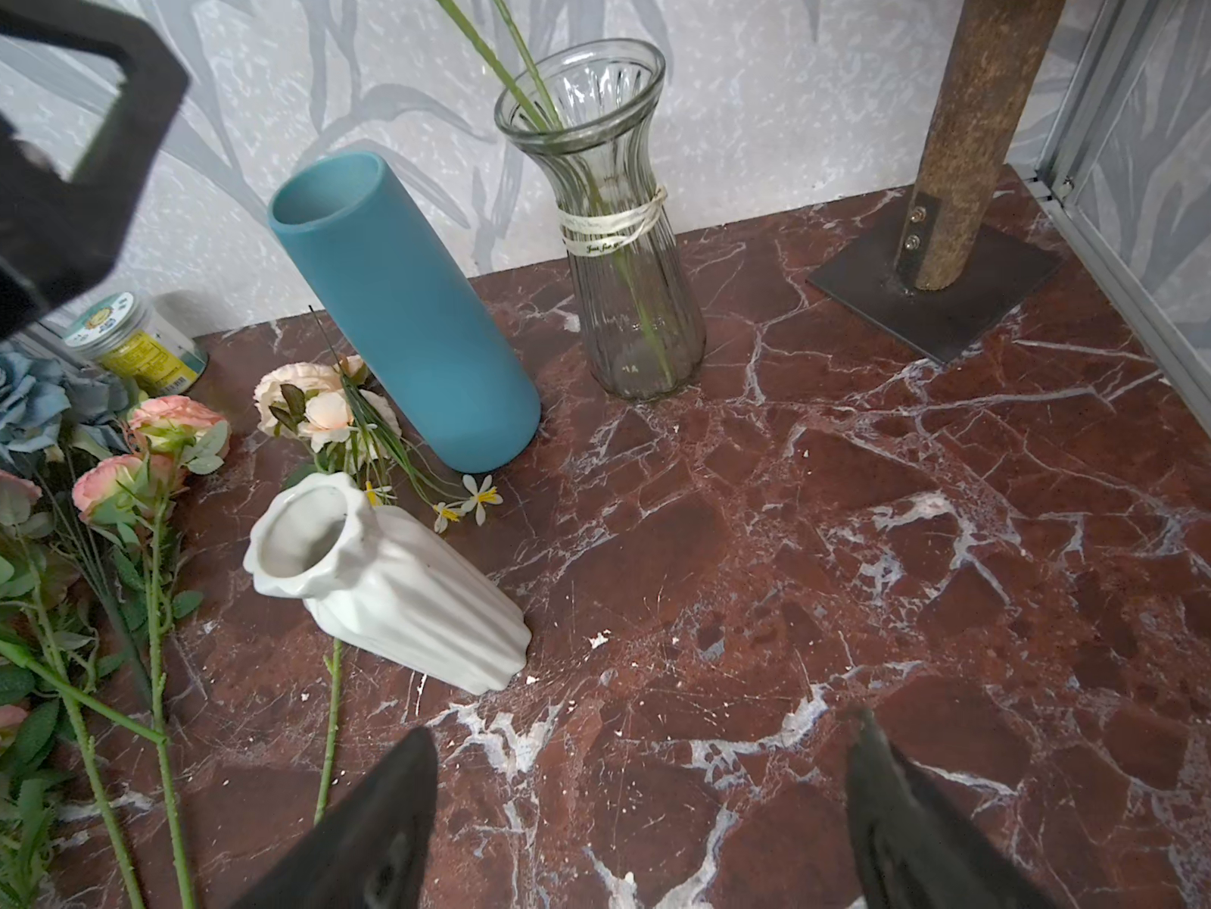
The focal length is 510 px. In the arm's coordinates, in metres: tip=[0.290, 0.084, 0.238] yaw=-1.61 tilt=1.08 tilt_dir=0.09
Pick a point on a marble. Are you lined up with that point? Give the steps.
Marble: pixel (980, 547)
Going straight down, the gripper lands at: (738, 808)
Error right in the image ≈ 0.166 m
Error up in the image ≈ 0.131 m
Image right, in the arm's axes = (cos(yaw), sin(yaw)) = (cos(-1.61), sin(-1.61)) = (-0.039, -0.999)
Image up, in the arm's axes = (-sin(yaw), cos(yaw)) = (0.999, -0.039)
Move = error right · image right + error up · image up = 0.166 · (-0.039, -0.999) + 0.131 · (0.999, -0.039) = (0.124, -0.171) m
Target = tip + move = (0.290, 0.084) + (0.124, -0.171) = (0.414, -0.087) m
Length of the move = √(0.124² + (-0.171)²) = 0.211 m
Lined up (within 0.02 m)? 0.211 ≥ 0.02, so no
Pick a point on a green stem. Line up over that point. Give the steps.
Green stem: pixel (334, 664)
Going straight down, the gripper lands at: (738, 808)
Error right in the image ≈ -0.277 m
Error up in the image ≈ 0.079 m
Image right, in the arm's axes = (cos(yaw), sin(yaw)) = (cos(-1.61), sin(-1.61)) = (-0.039, -0.999)
Image up, in the arm's axes = (-sin(yaw), cos(yaw)) = (0.999, -0.039)
Move = error right · image right + error up · image up = -0.277 · (-0.039, -0.999) + 0.079 · (0.999, -0.039) = (0.090, 0.274) m
Target = tip + move = (0.290, 0.084) + (0.090, 0.274) = (0.380, 0.358) m
Length of the move = √(0.090² + 0.274²) = 0.288 m
Already lined up (within 0.02 m)? 0.288 ≥ 0.02, so no
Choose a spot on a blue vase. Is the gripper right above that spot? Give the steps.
Blue vase: pixel (349, 225)
Going straight down, the gripper lands at: (738, 808)
Error right in the image ≈ -0.163 m
Error up in the image ≈ 0.233 m
Image right, in the arm's axes = (cos(yaw), sin(yaw)) = (cos(-1.61), sin(-1.61)) = (-0.039, -0.999)
Image up, in the arm's axes = (-sin(yaw), cos(yaw)) = (0.999, -0.039)
Move = error right · image right + error up · image up = -0.163 · (-0.039, -0.999) + 0.233 · (0.999, -0.039) = (0.239, 0.154) m
Target = tip + move = (0.290, 0.084) + (0.239, 0.154) = (0.529, 0.238) m
Length of the move = √(0.239² + 0.154²) = 0.284 m
Lined up (within 0.02 m)? 0.284 ≥ 0.02, so no
